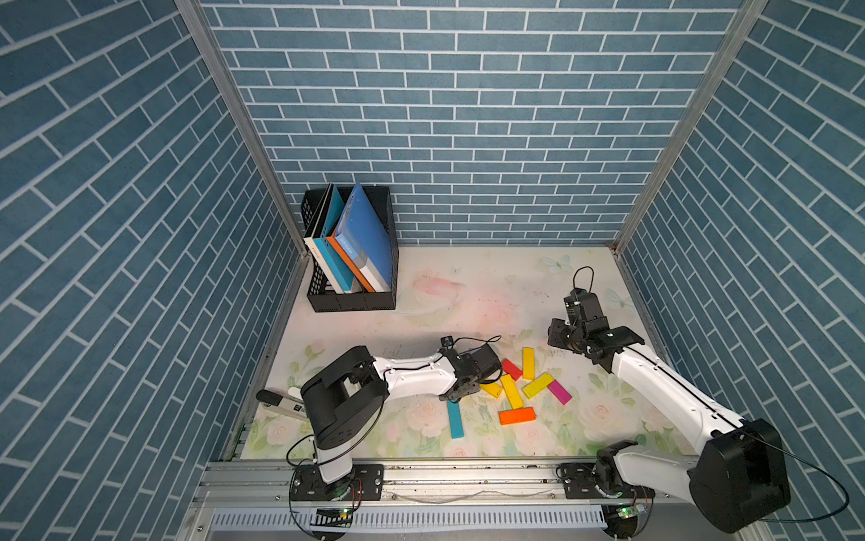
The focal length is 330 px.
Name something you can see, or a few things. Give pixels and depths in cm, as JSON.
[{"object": "orange block", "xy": [513, 416], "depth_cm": 85.0}, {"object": "teal book", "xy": [335, 264], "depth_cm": 89.3}, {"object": "orange spine book", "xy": [357, 275], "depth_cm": 94.4}, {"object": "white black book", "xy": [330, 277], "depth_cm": 93.3}, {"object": "black mesh book basket", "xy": [325, 297], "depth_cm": 99.6}]
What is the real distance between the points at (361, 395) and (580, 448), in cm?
61.3
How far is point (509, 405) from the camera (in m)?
0.869
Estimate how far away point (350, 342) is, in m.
0.984
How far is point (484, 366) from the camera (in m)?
0.706
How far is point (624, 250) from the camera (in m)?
1.270
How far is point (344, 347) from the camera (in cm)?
97.4
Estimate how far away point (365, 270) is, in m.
0.928
